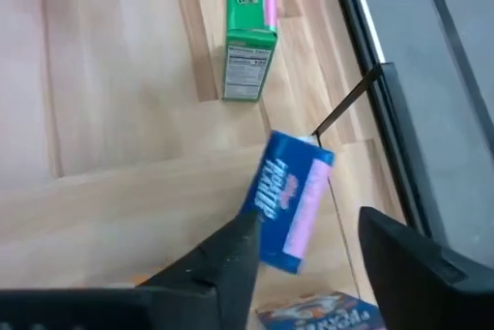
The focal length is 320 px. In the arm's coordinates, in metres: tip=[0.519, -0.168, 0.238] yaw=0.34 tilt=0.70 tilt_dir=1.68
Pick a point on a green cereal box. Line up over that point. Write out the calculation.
Green cereal box: at (243, 66)
Spot straight below the gripper: (284, 241)
Error right in the image ≈ -0.024 m
Error up in the image ≈ 0.162 m
Image right, in the arm's axes = (cos(yaw), sin(yaw)) = (cos(0.34), sin(0.34)) = (0.943, 0.333)
Image up, in the arm's axes = (-sin(yaw), cos(yaw)) = (-0.333, 0.943)
Move = error right × image right + error up × image up = -0.024 × (0.943, 0.333) + 0.162 × (-0.333, 0.943) = (-0.077, 0.145) m
Goal = tip + move = (0.519, -0.168) + (-0.077, 0.145) = (0.442, -0.023) m
Length of the move = √((-0.077)² + 0.145²) = 0.164 m
Lined up already (within 0.02 m)? 0.164 ≥ 0.02, so no
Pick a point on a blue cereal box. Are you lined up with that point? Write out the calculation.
Blue cereal box: at (290, 182)
Spot straight below the gripper: (284, 241)
Error right in the image ≈ 0.002 m
Error up in the image ≈ 0.031 m
Image right, in the arm's axes = (cos(yaw), sin(yaw)) = (cos(0.34), sin(0.34)) = (0.943, 0.333)
Image up, in the arm's axes = (-sin(yaw), cos(yaw)) = (-0.333, 0.943)
Move = error right × image right + error up × image up = 0.002 × (0.943, 0.333) + 0.031 × (-0.333, 0.943) = (-0.008, 0.030) m
Goal = tip + move = (0.519, -0.168) + (-0.008, 0.030) = (0.511, -0.138) m
Length of the move = √((-0.008)² + 0.030²) = 0.031 m
Lined up (within 0.02 m)? 0.031 ≥ 0.02, so no
